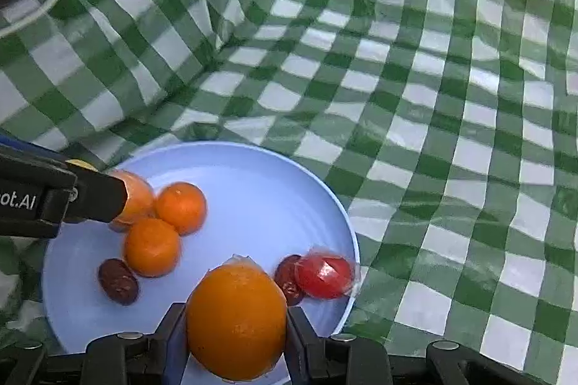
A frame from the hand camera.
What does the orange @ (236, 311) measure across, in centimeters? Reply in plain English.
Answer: Measured across, the orange @ (236, 311) comes to 2.9 centimeters.
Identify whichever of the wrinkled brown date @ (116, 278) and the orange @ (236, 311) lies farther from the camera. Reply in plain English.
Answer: In terms of distance to the camera, between the wrinkled brown date @ (116, 278) and the orange @ (236, 311) the larger belongs to the wrinkled brown date.
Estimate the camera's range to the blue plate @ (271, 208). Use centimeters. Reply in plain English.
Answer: The blue plate @ (271, 208) lies at roughly 32.6 centimeters from the camera.
